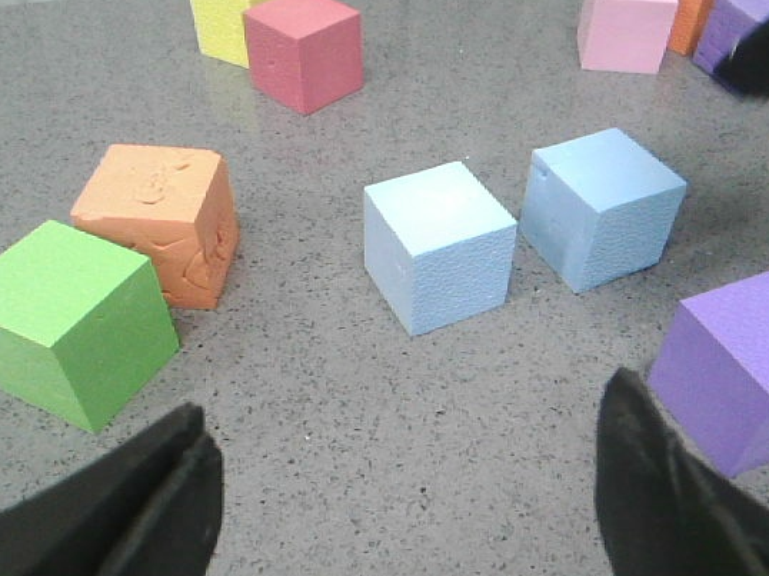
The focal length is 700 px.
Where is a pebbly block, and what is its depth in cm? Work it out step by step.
Position in the image: (440, 237)
Edges: (416, 173), (465, 318)
Size in the image = sqrt((465 - 416)^2 + (318 - 173)^2) = 153 px
Real size: about 8.1 cm
Distance = focal length * real size / size in the image = 700 * 8.1 / 153 = 37.1 cm
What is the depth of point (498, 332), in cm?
37.4
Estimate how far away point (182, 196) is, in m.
0.346
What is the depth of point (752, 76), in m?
0.270
